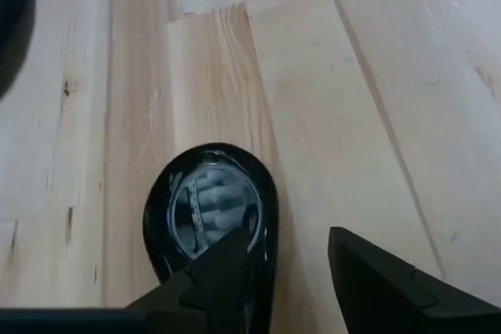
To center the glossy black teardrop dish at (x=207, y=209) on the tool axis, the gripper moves 0.03 metres to the left and 0.01 metres up.
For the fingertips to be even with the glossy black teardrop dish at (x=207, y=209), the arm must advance 0.01 metres.
